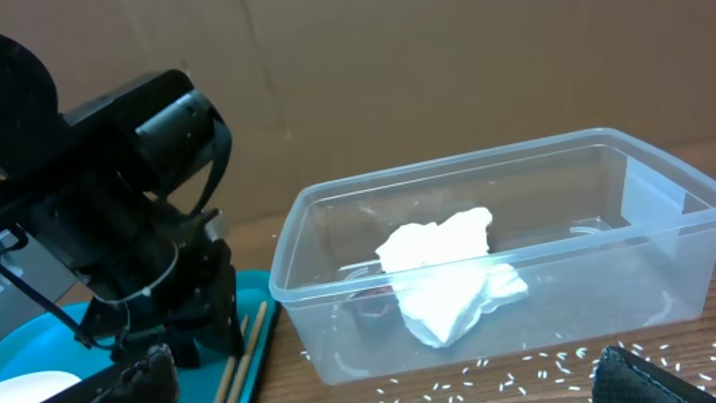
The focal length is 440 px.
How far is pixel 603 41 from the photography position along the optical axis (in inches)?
20.85

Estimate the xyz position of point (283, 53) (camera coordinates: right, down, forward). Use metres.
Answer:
(-0.093, -0.189, 0.565)

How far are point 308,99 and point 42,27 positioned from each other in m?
0.342

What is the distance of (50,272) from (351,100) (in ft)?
1.458

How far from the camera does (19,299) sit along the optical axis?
0.523m

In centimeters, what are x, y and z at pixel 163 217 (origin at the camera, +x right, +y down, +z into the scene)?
(-13.2, 1.1, 30.7)

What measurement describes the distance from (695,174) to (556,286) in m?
0.132

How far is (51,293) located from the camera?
568mm

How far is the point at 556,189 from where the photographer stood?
17.21 inches

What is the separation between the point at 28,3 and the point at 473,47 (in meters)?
0.553

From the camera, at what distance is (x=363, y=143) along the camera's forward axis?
2.007ft

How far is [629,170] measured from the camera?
383 millimetres

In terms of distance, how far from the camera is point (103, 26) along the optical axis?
56.7 cm

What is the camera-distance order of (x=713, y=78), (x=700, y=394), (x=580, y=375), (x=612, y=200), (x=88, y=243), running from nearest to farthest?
(x=700, y=394) < (x=88, y=243) < (x=580, y=375) < (x=612, y=200) < (x=713, y=78)

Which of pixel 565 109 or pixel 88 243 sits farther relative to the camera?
pixel 565 109

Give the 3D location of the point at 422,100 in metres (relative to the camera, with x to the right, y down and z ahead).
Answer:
(0.087, -0.134, 0.579)

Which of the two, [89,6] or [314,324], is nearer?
[314,324]

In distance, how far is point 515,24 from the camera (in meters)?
0.529

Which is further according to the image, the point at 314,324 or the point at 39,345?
the point at 39,345

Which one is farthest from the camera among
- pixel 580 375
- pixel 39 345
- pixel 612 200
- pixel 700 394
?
pixel 39 345

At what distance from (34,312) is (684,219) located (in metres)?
0.661

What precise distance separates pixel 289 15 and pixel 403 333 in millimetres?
418

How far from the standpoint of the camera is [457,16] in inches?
20.90
